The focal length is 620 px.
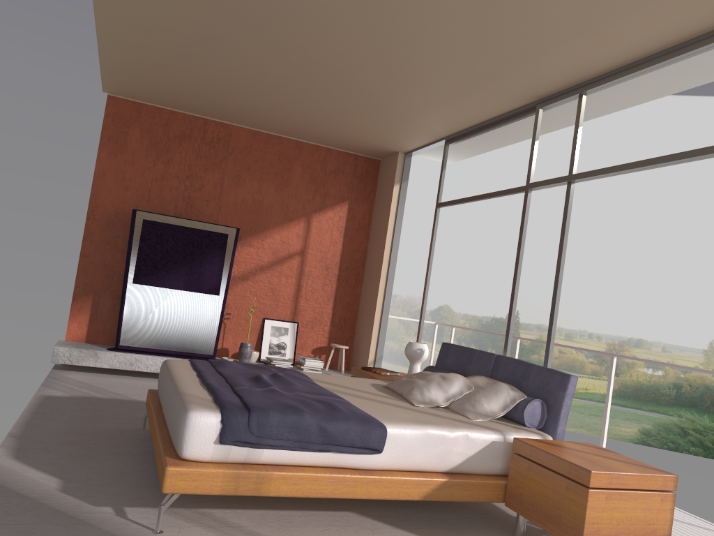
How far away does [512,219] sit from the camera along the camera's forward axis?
24.0 metres

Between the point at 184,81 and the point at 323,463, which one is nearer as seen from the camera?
the point at 323,463

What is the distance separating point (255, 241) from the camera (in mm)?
7795

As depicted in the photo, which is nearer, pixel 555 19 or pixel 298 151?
pixel 555 19

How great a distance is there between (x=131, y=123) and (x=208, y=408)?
519 centimetres

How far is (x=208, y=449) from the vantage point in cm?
301

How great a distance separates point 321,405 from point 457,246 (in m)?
21.6

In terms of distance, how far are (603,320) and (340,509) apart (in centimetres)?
2114

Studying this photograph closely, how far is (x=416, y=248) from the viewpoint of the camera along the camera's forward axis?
988 inches

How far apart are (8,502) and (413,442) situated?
80.3 inches

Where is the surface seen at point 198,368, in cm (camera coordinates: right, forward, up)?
(-108, 420, -68)

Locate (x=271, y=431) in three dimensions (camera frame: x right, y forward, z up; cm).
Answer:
(-43, 309, -82)

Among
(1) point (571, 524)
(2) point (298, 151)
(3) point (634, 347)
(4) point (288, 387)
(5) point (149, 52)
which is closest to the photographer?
(1) point (571, 524)

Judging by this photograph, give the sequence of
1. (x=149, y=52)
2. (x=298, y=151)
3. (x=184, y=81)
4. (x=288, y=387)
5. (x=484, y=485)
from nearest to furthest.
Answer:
(x=484, y=485)
(x=288, y=387)
(x=149, y=52)
(x=184, y=81)
(x=298, y=151)

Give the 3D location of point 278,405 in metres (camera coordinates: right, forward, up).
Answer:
(-0.41, 3.23, -0.72)

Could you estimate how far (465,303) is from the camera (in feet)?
79.6

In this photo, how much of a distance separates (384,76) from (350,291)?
11.5ft

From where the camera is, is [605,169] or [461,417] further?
[605,169]

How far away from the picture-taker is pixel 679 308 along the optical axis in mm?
21894

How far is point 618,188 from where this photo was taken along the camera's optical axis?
75.2 ft

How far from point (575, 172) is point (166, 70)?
13.0 ft

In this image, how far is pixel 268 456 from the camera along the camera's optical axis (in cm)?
312

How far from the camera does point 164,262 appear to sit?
23.0 ft
